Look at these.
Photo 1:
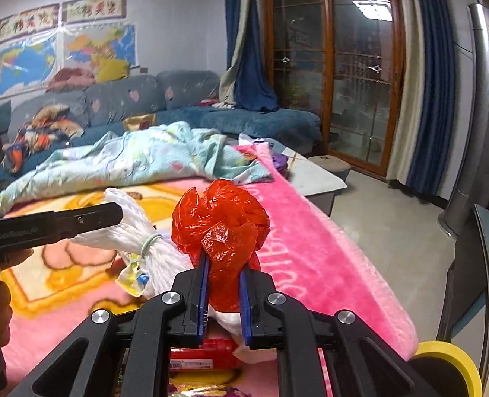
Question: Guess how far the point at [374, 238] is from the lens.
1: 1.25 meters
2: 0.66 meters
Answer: 1

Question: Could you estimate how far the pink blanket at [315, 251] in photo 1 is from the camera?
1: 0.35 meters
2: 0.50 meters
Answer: 1

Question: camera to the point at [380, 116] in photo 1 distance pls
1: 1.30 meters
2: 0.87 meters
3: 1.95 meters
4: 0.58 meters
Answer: 3

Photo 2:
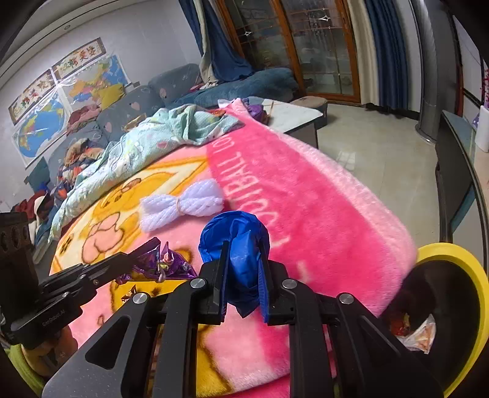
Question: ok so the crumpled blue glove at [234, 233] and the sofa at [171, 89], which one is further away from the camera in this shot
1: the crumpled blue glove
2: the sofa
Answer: 2

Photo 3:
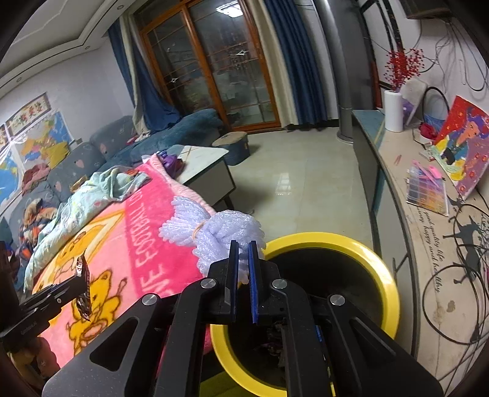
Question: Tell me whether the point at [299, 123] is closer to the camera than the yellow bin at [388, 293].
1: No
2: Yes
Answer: 1

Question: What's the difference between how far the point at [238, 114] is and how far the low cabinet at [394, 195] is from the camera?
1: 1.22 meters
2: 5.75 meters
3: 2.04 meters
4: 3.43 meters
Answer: 3

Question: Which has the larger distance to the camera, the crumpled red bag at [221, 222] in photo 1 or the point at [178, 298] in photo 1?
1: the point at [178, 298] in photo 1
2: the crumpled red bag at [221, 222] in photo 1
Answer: 2

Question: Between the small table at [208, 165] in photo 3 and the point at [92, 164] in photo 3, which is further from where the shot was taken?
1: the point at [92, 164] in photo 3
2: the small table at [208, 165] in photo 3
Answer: 1

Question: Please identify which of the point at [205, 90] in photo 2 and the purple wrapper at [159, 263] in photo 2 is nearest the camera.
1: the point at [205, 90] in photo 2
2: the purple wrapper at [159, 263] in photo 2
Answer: 2

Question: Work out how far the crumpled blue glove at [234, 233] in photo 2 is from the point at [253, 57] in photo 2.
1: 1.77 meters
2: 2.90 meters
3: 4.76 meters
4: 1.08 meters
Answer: 2

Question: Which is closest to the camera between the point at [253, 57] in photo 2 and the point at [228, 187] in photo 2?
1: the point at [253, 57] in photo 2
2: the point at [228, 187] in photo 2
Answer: 2

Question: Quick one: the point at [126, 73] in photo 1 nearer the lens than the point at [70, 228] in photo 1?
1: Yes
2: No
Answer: 2

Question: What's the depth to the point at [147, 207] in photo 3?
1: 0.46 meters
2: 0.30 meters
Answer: 1

